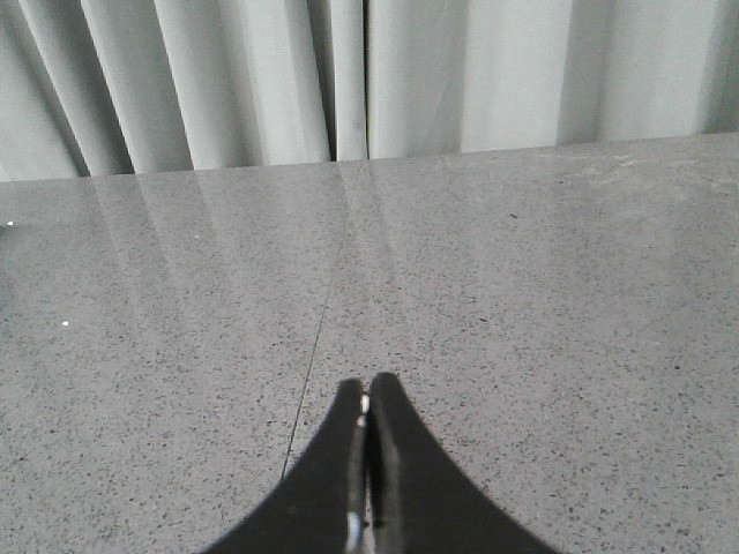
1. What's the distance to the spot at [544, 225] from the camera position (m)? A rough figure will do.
0.53 m
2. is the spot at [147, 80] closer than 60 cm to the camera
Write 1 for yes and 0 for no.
0
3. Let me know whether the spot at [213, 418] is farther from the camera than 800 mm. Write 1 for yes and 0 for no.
0
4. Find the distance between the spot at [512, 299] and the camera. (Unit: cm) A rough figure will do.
44 cm
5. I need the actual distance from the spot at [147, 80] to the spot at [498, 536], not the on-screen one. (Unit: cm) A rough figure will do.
79 cm
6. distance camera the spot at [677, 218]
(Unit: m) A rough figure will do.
0.52 m
